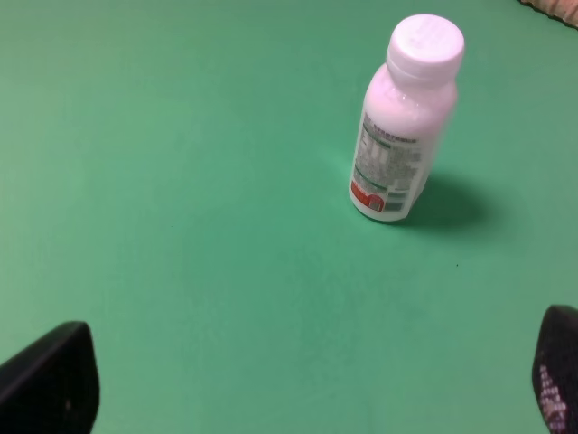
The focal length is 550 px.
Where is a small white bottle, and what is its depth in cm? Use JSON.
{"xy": [412, 92], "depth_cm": 28.7}
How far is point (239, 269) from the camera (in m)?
0.366
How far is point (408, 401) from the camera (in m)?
0.309
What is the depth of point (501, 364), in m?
0.322
